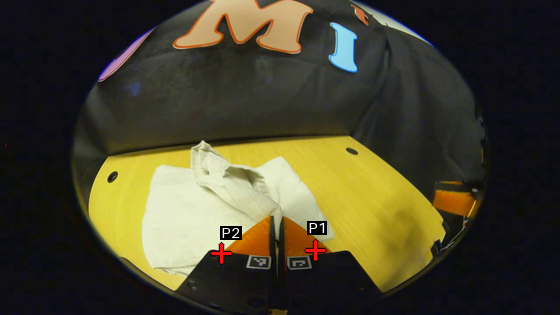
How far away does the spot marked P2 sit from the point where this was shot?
approximately 0.064m

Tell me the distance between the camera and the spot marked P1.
approximately 0.079m

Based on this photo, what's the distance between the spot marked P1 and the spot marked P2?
approximately 0.065m

